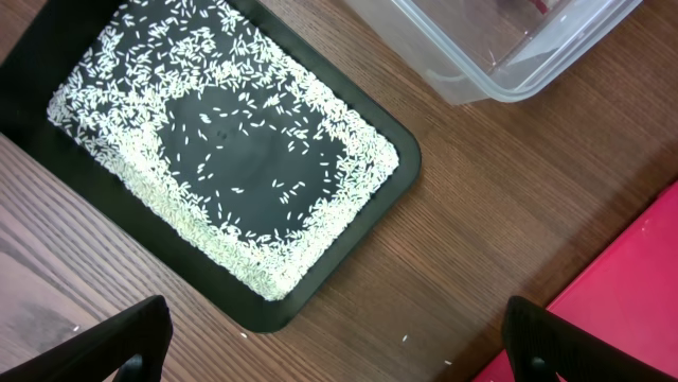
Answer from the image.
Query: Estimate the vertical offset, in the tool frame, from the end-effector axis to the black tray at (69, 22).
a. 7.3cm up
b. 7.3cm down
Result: a.
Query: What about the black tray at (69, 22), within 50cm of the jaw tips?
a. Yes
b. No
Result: a.
